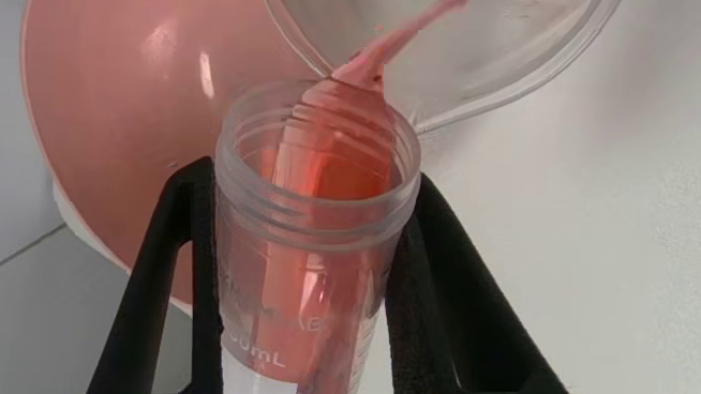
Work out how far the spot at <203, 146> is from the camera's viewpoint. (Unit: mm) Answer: Roughly 313mm.
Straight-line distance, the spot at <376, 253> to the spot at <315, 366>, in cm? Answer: Roughly 2.6cm.
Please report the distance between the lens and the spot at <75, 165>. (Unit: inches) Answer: Roughly 11.3in.
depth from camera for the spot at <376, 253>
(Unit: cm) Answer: Roughly 10.8cm.
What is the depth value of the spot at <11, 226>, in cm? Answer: Roughly 39.6cm.
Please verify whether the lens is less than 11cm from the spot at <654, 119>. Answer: No.
